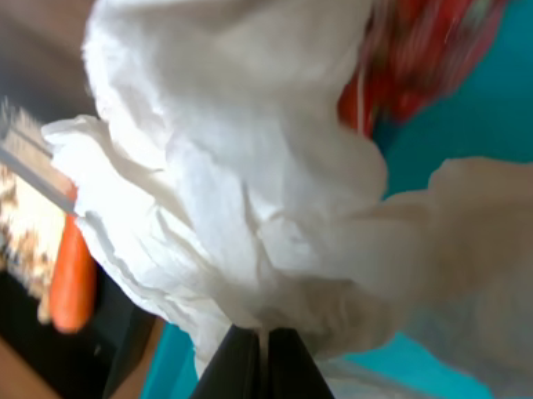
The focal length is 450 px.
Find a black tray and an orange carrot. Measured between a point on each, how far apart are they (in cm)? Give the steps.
Black tray: at (86, 362), depth ≈ 33.5 cm
Orange carrot: at (73, 283), depth ≈ 30.5 cm
Difference in the image plane ≈ 6.6 cm
Depth difference = 33.5 − 30.5 = 3.0 cm
Total distance = √(difference in the image plane² + depth difference²) = √(6.6² + 3.0²) = 7.2 cm
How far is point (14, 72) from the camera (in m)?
0.291
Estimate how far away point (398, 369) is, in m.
0.219
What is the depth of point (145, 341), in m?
0.312
